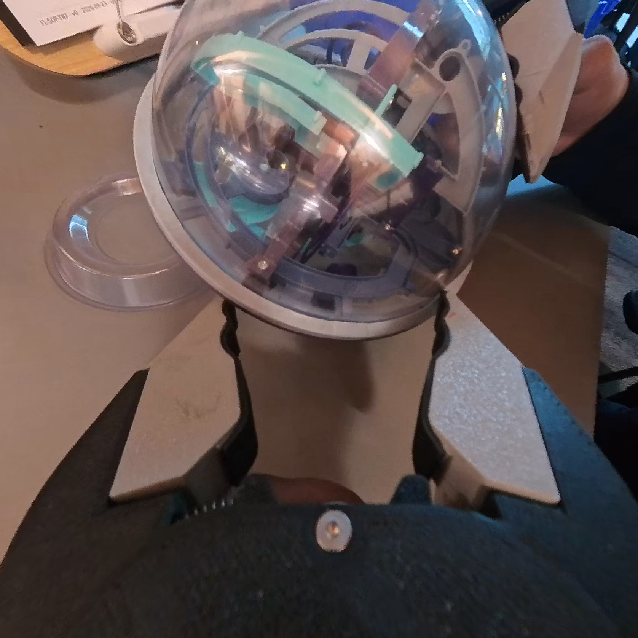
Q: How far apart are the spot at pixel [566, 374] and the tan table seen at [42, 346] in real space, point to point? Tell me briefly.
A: Around 33.3 cm, point to point.
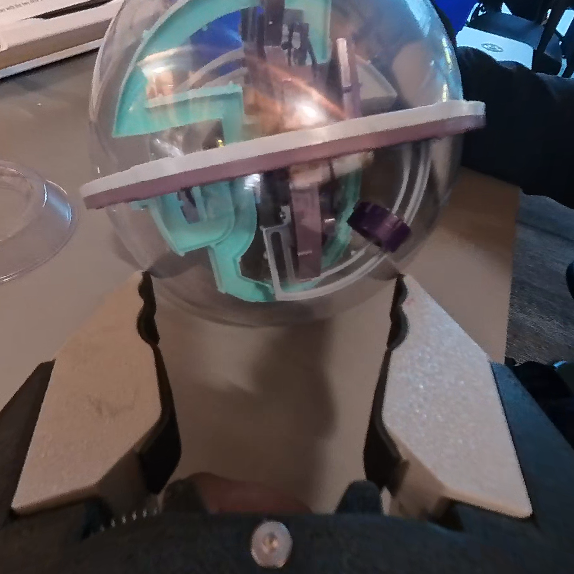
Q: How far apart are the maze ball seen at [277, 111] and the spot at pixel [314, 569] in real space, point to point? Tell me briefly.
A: Around 9.8 cm, point to point.
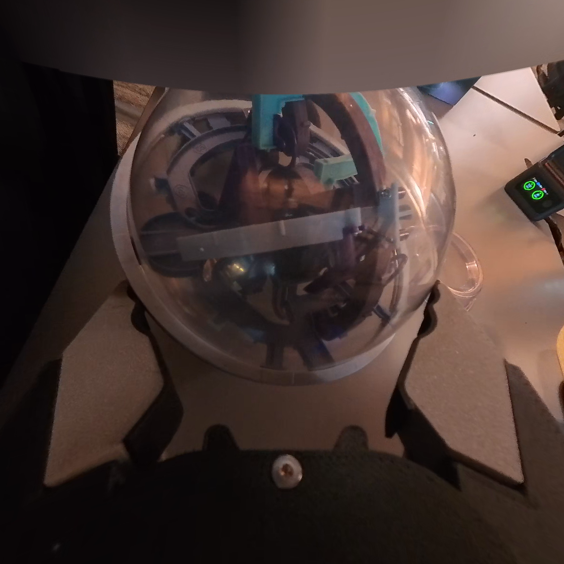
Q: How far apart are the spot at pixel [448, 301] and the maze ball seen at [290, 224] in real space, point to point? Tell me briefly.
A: Around 7.3 cm, point to point.
